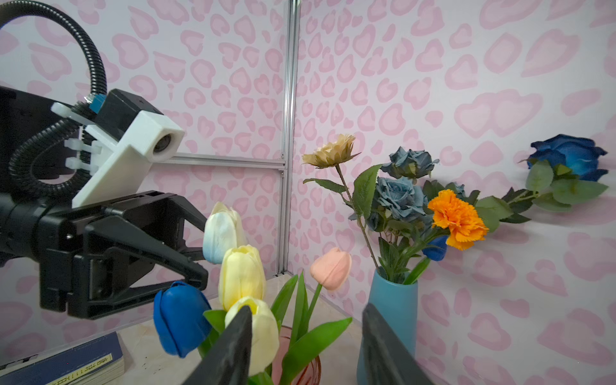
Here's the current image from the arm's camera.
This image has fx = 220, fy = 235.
Where should a robot be, left or right of the blue tulip at (183, 325), to push it away from the side edge of the picture it's nearest?
A. left B. right
=> A
If you kept only the pixel columns with index above width / 2, would the blue tulip at (183, 325) still be visible?
A. no B. yes
=> A
